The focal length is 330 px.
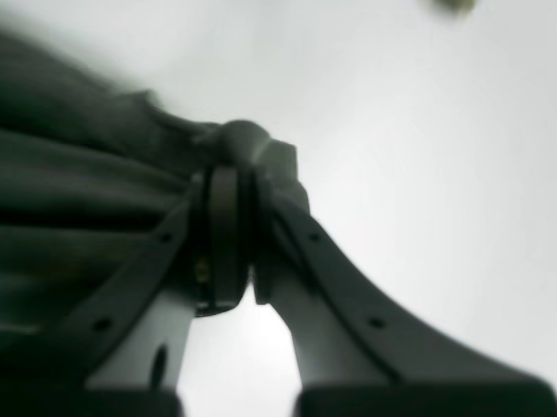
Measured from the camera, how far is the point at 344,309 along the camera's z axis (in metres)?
0.063

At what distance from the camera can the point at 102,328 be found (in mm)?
55

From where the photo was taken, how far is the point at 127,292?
0.064 meters

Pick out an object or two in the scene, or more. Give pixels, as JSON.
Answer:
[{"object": "T-shirt", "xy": [8, 218]}]

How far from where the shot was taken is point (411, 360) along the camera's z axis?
0.174ft

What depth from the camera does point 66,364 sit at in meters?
0.046

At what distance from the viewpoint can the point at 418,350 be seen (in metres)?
0.055

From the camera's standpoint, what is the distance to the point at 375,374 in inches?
2.07

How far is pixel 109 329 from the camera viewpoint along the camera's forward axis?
0.054 m
